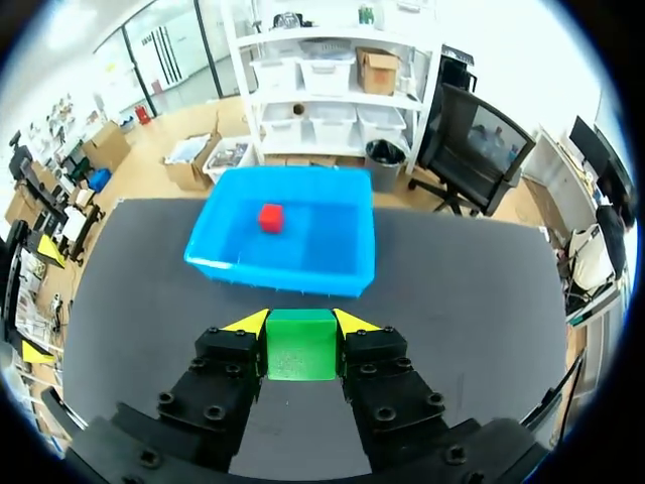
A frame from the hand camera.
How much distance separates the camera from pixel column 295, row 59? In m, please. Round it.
Around 0.88 metres
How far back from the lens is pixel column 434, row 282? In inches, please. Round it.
Around 10 inches
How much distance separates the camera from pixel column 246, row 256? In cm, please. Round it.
Around 30 centimetres
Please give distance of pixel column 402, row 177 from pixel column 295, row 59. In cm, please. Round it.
Around 105 centimetres
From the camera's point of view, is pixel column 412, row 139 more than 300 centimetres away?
Nope
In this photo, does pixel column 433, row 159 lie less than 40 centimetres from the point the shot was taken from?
Nope
